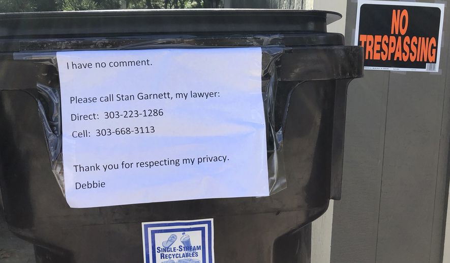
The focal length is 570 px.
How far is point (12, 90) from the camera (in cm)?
77.3
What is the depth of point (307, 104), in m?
0.833
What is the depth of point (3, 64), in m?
0.757
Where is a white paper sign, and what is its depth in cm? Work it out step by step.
Pixel: (162, 125)
Edge pixels: (63, 127), (264, 124)
Apparent size = √((264 - 63)² + (127 - 124)²) = 201 px
Physical size ≈ 27.7 cm
Distance from the camera = focal length × physical size / apparent size = 570 × 27.7 / 201 = 78.6 cm
